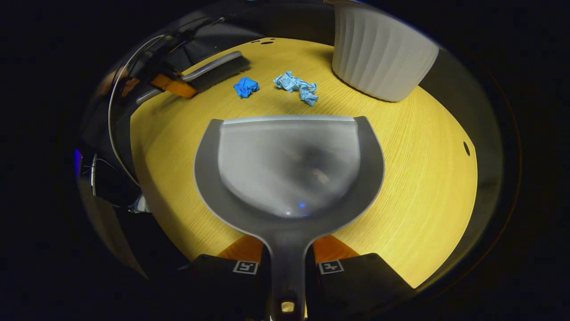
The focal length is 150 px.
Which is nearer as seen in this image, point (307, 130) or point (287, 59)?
point (307, 130)

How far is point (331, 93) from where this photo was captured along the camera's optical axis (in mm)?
208

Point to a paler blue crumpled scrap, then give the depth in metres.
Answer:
(297,87), 0.205 metres

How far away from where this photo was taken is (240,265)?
2.41 inches

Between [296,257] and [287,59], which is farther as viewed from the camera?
[287,59]

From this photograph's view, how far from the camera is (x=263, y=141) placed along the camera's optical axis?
163 mm

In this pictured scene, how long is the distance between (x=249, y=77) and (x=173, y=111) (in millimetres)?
193

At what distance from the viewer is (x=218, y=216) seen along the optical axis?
0.341ft

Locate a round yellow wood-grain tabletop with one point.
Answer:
[427,187]

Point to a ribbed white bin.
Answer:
(380,55)

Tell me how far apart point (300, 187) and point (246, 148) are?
0.080 m

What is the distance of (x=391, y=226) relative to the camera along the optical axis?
0.404 feet

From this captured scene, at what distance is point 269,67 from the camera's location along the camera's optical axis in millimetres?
253

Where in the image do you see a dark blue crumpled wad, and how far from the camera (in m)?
(245, 86), 0.197 m

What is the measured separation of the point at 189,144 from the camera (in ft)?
0.624

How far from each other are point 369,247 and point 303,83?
0.910 feet

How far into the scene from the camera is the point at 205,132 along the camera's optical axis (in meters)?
0.140

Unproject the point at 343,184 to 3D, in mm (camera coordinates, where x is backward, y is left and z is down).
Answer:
(-145, -62, 26)

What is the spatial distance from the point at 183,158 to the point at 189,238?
13.5 centimetres

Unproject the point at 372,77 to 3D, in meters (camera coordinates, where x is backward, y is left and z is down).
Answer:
(-0.158, -0.140, -0.158)

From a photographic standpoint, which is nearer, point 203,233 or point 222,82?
point 203,233
